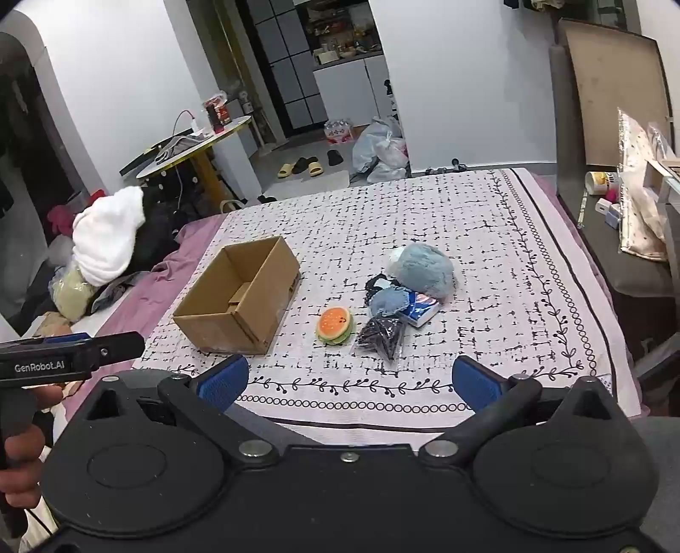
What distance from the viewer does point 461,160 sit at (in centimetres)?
160.4

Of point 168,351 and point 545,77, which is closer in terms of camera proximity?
point 168,351

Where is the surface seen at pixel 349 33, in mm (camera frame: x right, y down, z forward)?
(1, -2391, 2389)

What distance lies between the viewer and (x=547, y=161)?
1455 millimetres

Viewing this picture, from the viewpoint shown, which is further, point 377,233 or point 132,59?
point 132,59

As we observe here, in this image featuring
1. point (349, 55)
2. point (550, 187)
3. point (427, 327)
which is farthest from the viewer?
point (349, 55)

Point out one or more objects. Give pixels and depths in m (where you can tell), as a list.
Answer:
- open cardboard box (238, 298)
- burger plush (335, 326): 0.444 m
- fluffy grey-blue plush (425, 270): 0.450 m
- blue-and-white packet (423, 306): 0.447 m
- small blue cushion (389, 301): 0.454 m

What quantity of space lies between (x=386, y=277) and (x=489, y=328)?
7.73 inches

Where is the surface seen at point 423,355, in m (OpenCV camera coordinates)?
(0.100, 0.100, 0.409)

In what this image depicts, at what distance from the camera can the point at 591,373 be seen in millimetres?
290

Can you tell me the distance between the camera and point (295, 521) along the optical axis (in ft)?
0.12

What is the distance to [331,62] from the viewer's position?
2323 millimetres

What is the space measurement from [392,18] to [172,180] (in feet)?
4.65

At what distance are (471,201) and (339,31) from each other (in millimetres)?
2866

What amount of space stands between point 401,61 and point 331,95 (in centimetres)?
143.9

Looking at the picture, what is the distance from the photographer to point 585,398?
0.07 m

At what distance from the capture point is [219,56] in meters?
2.55

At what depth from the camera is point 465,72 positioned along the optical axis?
1252mm
